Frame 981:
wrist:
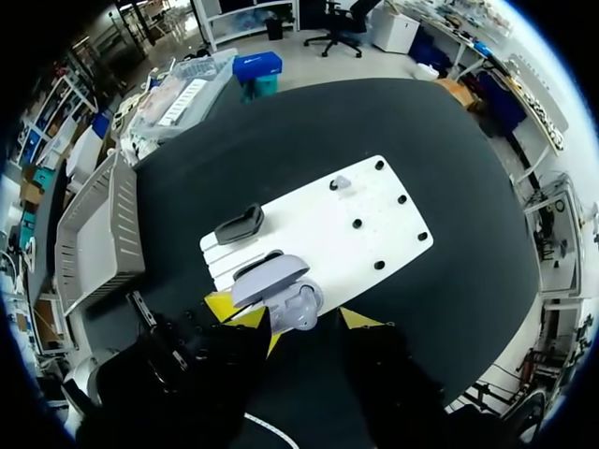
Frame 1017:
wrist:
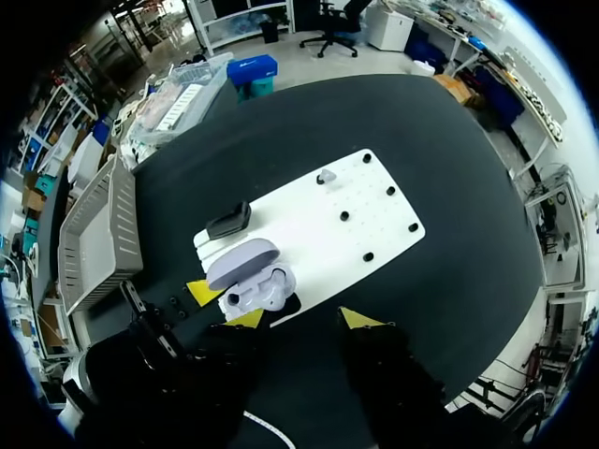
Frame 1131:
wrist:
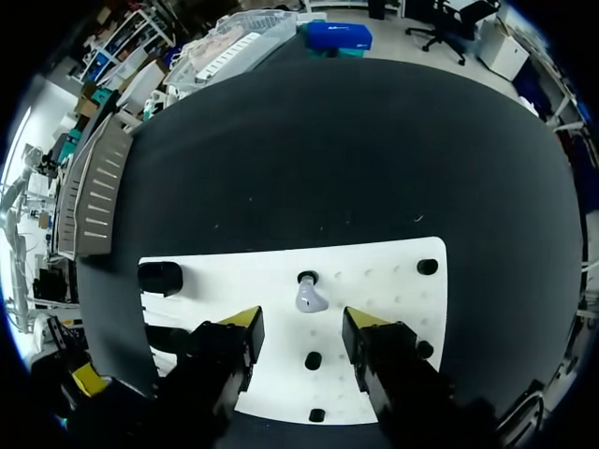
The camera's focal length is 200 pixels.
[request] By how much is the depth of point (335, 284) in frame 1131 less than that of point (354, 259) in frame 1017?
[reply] 11.4 centimetres
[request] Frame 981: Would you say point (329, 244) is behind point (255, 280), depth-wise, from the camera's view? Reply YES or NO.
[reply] YES
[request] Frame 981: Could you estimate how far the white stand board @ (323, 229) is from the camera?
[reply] 24.9 centimetres
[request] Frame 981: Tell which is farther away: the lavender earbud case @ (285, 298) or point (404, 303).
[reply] point (404, 303)
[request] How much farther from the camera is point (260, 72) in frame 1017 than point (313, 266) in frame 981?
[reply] 63.8 centimetres
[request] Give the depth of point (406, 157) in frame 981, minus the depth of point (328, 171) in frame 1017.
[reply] 4.8 centimetres
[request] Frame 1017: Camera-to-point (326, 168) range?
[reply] 27.0 centimetres
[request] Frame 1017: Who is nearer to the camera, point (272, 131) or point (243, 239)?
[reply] point (243, 239)
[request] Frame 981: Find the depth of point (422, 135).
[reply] 29.5 centimetres
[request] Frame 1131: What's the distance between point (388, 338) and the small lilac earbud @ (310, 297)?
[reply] 4.5 centimetres
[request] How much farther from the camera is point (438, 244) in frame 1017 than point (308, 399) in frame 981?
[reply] 4.1 centimetres
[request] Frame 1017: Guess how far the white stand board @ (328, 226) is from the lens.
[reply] 25.2 centimetres
